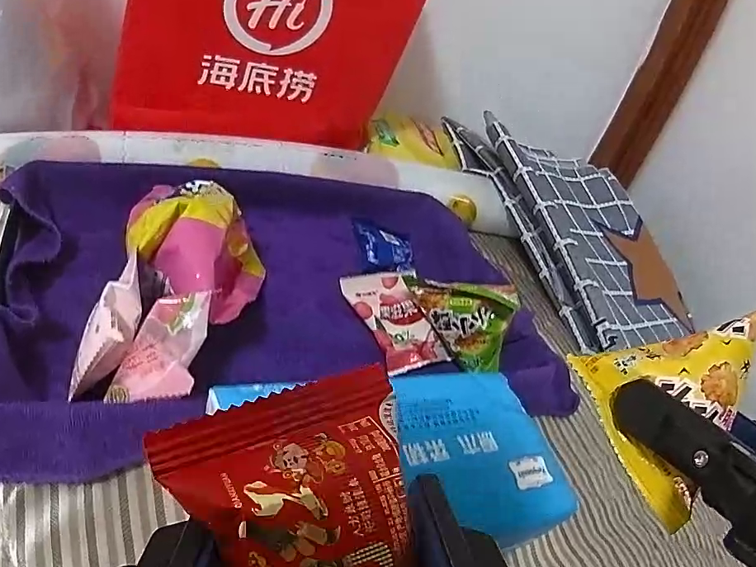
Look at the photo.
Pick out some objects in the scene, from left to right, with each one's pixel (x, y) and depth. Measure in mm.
pink candy packet: [108, 333]; 201 mm
pink candy packet: [174, 330]; 221 mm
pink yellow snack bag: [195, 233]; 247 mm
blue snack package: [220, 397]; 192 mm
blue snack package: [381, 250]; 370 mm
pink snack bag: [408, 342]; 312 mm
green snack packet: [473, 321]; 292 mm
blue snack package: [500, 477]; 203 mm
blue checkered cloth: [563, 212]; 505 mm

